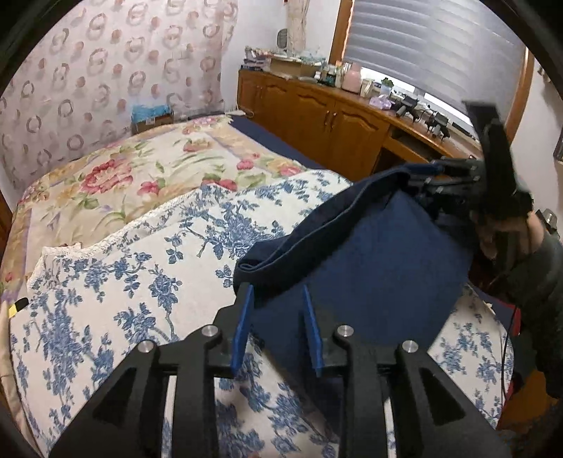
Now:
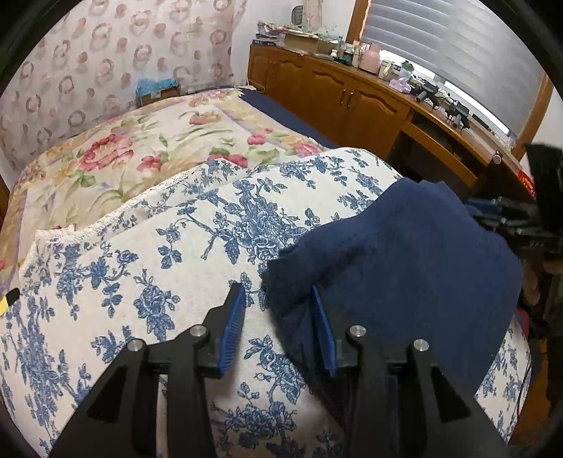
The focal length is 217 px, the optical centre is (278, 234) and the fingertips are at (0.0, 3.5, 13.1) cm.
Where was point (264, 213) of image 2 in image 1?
[242, 225]
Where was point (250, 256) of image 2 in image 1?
[230, 254]
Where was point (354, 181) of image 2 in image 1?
[315, 198]
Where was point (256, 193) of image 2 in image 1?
[236, 211]
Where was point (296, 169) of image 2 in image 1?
[268, 191]
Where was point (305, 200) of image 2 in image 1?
[273, 215]
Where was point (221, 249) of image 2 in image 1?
[210, 250]
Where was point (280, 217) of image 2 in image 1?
[253, 227]
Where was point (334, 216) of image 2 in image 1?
[294, 225]
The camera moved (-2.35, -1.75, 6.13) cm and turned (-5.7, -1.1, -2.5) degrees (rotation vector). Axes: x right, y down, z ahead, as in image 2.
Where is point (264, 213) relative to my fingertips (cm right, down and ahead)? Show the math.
Same point in image 1: (242, 225)
Lens distortion: too large to triangulate
Estimated depth ≈ 17.1 cm
Right of the camera = (x − centre x) × depth / focal length = (264 − 278) × 17.1 / 217 = -1.1 cm
Down from the camera = (y − centre y) × depth / focal length = (213 − 234) × 17.1 / 217 = -1.7 cm
Offset = (right, down, depth) − fingertips = (-1.1, -1.7, 17.1) − (0.0, 3.5, 13.1) = (-1.1, -5.2, 4.0) cm
Between the fingers? no
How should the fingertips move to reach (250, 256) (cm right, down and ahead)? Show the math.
Same point in image 1: (230, 254)
Lens distortion: small
Corrected for the turn = (230, 254) rotated by (5.7, 1.1, 2.5) degrees = (234, 230)
Parallax in y = 230 − 256 = -26 px
Pixels from centre = 230 − 234 = -4 px
Depth = (focal length × move down − pixels from centre × move ahead) / parallax = (217 × (-1.75) − (-4) × 6.13) / (-26) = (-379.75 − (-24.52)) / (-26) = -355.23 / (-26) = 13.7 cm
Right of the camera = (x − centre x) × depth / focal length = (250 − 278) × 13.7 / 217 = -1.8 cm
Down from the camera = (y − centre y) × depth / focal length = (256 − 234) × 13.7 / 217 = 1.4 cm
Offset = (right, down, depth) − fingertips = (-1.8, 1.4, 13.7) − (0.0, 3.5, 13.1) = (-1.8, -2.1, 0.6) cm
Between the fingers? maybe
